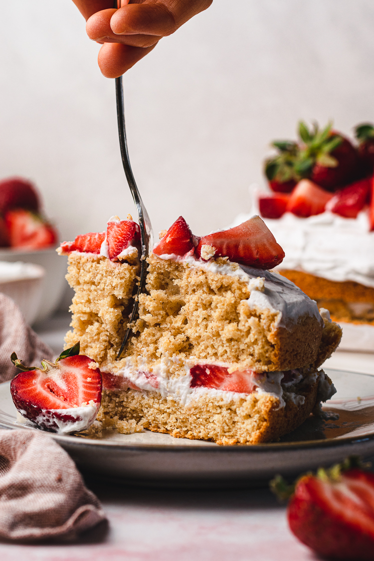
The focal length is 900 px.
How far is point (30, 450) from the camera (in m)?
0.334
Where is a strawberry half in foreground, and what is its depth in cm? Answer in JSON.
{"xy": [59, 391], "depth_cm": 38.2}
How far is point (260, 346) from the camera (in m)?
0.374
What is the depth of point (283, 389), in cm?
39.4
